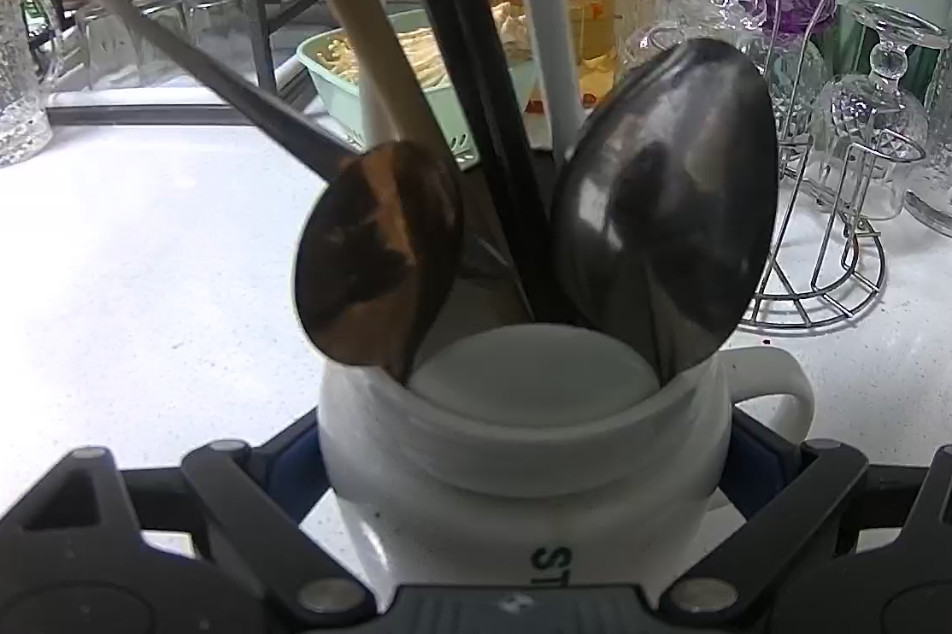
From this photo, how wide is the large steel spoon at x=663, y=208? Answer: approximately 2.9 cm
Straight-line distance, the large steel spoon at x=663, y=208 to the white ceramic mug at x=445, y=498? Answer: approximately 5.0 cm
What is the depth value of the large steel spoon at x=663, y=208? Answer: approximately 7.6 cm
